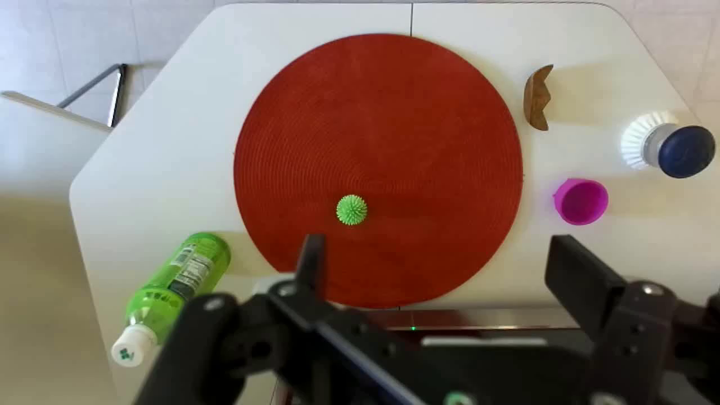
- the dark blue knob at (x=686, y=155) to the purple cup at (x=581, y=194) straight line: 12 cm
